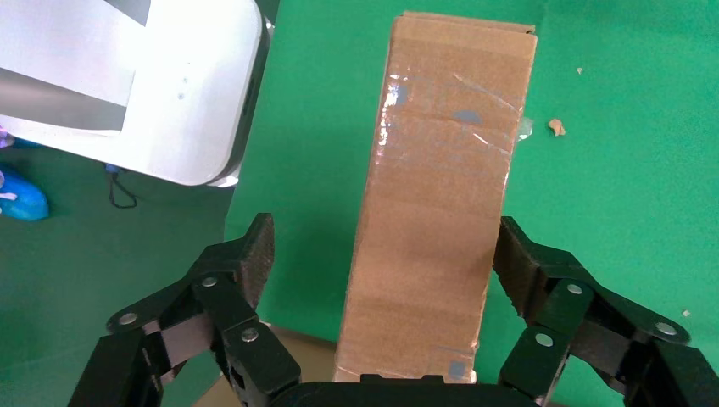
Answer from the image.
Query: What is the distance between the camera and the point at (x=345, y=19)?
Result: ~39.2 cm
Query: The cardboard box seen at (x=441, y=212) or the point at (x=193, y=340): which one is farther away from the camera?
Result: The cardboard box seen at (x=441, y=212)
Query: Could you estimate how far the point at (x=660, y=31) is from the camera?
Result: ~34.3 cm
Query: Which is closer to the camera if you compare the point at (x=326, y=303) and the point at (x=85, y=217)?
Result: The point at (x=326, y=303)
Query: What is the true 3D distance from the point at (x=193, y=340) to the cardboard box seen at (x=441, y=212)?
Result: ~8.3 cm
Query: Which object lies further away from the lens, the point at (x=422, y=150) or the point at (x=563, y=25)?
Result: The point at (x=563, y=25)
